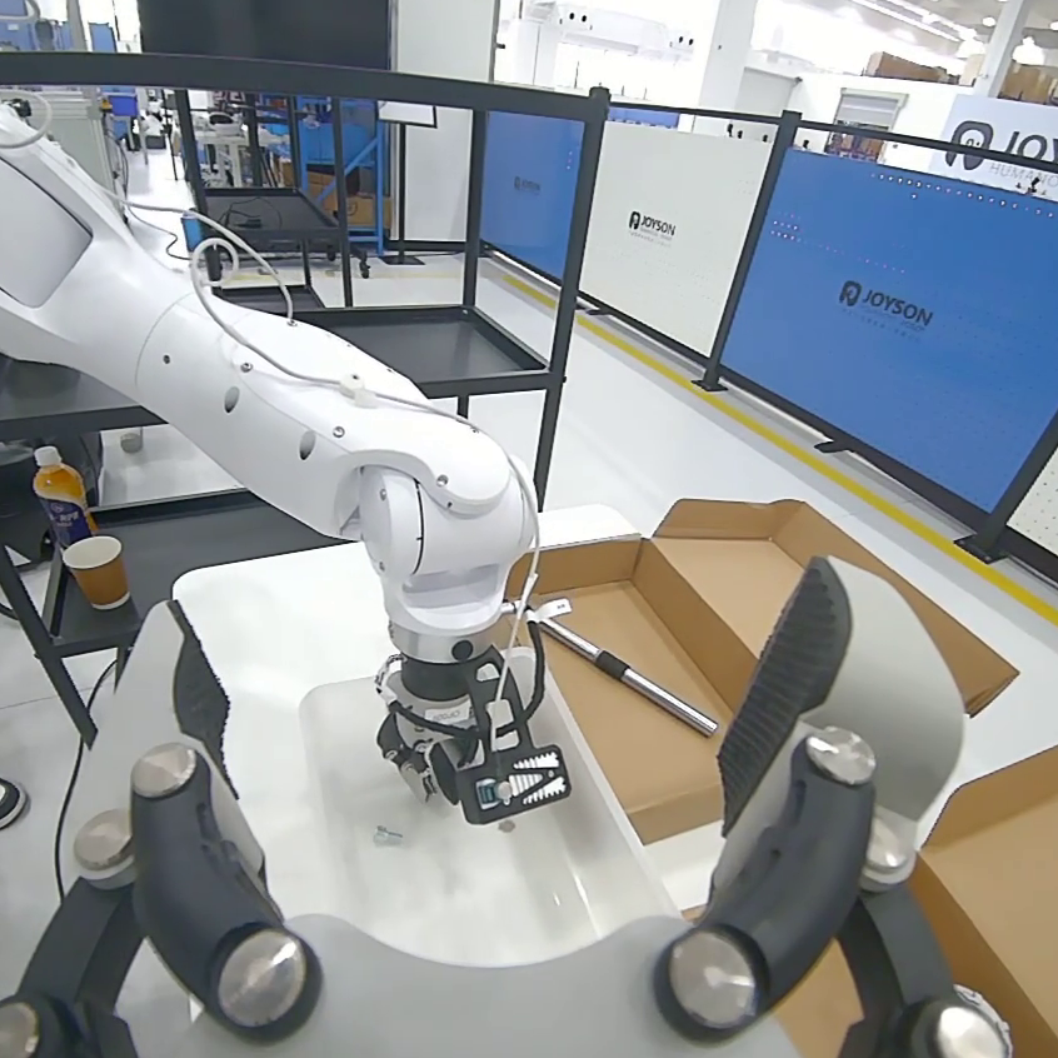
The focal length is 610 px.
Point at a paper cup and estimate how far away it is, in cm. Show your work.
Position in the image: (96, 560)
Endpoints: (89, 537), (101, 608)
Apparent size = sqrt((101 - 89)^2 + (608 - 537)^2) = 72 px
Physical size: about 9.7 cm
Depth = focal length * physical size / apparent size = 610 * 9.7 / 72 = 82.2 cm
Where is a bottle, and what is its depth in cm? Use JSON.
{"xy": [58, 483], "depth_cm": 79.1}
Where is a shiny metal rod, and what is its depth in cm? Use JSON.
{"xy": [568, 638], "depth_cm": 62.2}
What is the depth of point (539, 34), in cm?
372.9
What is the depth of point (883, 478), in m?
2.110
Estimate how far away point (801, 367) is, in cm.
222.9
